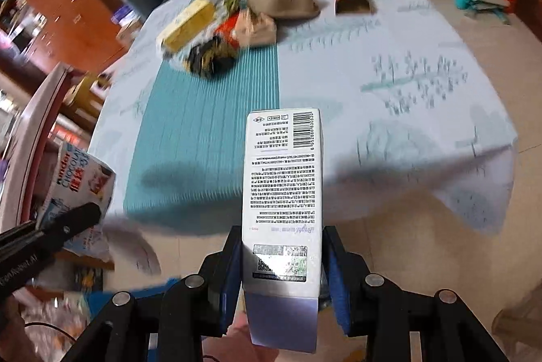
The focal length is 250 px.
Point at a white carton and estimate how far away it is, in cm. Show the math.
Location: (281, 186)
Edge pixels: (242, 228), (321, 230)
Size in pixels = √((321 - 242)² + (230 - 228)²) = 79 px
Real size ≈ 3.6 cm
Depth = focal length · real size / size in pixels = 250 · 3.6 / 79 = 11.4 cm
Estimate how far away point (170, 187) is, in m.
0.269
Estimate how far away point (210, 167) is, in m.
0.260
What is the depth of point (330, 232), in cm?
11.8
